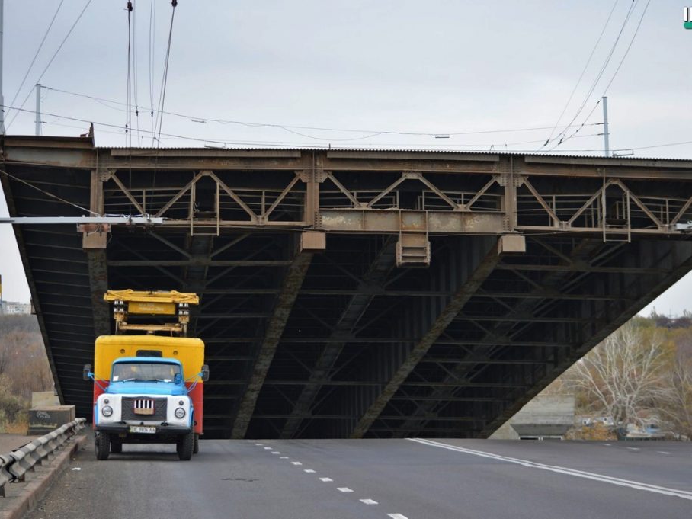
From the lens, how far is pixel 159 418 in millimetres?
20345

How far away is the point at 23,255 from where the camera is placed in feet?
113

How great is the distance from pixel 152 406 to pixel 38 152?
42.6ft

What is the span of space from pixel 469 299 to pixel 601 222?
7.36 m

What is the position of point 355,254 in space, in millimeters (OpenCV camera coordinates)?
(345, -166, 36718)

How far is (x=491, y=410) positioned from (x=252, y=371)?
1292cm

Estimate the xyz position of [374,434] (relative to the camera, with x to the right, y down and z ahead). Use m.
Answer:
(1.44, 8.78, 50.99)

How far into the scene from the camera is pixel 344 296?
38.3m

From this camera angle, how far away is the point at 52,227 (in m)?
33.4

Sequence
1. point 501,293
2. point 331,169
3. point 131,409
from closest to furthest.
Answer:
point 131,409, point 331,169, point 501,293

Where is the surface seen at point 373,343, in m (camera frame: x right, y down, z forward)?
(1.17, 3.52, 42.56)

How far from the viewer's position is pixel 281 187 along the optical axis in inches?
1289

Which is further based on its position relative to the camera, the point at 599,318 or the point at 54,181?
the point at 599,318

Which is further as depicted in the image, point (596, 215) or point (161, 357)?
point (596, 215)

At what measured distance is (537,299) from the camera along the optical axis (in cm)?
3750

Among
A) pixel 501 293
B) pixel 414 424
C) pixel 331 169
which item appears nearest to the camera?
pixel 331 169

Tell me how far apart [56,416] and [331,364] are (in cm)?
1713

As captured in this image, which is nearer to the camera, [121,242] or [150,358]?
[150,358]

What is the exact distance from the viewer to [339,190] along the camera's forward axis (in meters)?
32.0

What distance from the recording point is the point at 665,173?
32.5 m

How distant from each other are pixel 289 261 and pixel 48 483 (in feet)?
60.8

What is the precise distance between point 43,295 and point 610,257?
21124 millimetres

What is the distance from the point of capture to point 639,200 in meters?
33.1
